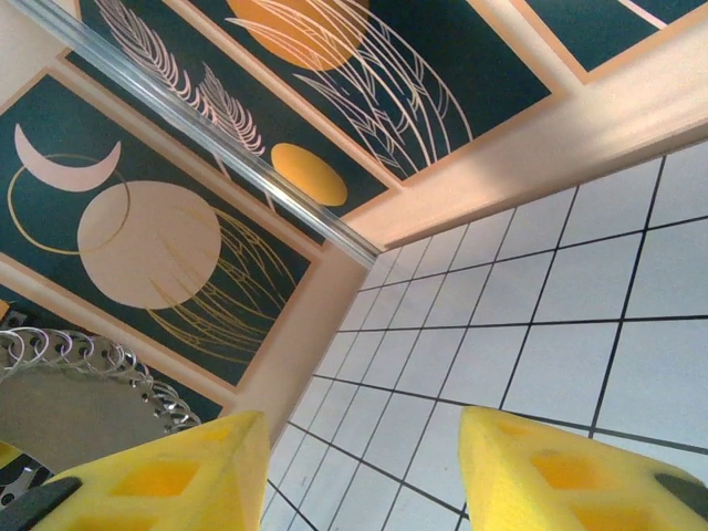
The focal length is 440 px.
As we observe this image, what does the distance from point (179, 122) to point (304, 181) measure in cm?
27.6

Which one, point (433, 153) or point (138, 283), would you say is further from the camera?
point (138, 283)

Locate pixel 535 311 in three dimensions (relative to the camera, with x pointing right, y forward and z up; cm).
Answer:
(19.7, 47.1, -4.5)

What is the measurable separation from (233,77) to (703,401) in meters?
0.74

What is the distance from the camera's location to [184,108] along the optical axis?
87.1cm

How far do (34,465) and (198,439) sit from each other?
0.621 ft

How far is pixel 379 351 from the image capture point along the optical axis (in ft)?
2.32

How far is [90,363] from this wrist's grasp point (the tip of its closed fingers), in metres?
0.20

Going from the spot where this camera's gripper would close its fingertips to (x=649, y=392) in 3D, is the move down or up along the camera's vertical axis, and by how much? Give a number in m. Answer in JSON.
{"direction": "down", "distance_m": 0.057}

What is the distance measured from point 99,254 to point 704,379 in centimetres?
87.0

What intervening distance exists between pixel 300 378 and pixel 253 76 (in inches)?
23.14

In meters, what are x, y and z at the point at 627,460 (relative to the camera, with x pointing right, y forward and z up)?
(0.042, 0.066, -0.029)

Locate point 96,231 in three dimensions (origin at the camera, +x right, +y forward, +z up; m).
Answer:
(-0.472, 0.798, 0.071)

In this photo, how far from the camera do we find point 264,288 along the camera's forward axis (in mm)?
924

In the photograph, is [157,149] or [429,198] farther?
[157,149]

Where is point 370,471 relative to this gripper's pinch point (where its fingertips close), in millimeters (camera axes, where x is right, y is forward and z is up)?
(18, 450, -217)

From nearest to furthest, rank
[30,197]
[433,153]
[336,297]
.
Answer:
1. [433,153]
2. [30,197]
3. [336,297]

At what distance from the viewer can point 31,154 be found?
2.515 ft

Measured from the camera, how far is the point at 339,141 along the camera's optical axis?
2.437ft

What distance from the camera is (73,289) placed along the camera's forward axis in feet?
2.52

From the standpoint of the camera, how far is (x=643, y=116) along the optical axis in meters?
0.46

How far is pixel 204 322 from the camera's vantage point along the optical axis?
2.821 feet

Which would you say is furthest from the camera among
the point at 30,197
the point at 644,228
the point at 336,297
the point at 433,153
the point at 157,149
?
the point at 336,297

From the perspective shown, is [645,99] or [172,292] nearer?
[645,99]

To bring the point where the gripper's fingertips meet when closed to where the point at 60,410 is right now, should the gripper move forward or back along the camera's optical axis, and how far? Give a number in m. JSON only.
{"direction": "forward", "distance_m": 0.111}

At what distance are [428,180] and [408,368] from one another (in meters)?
0.31

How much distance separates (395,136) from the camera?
668 mm
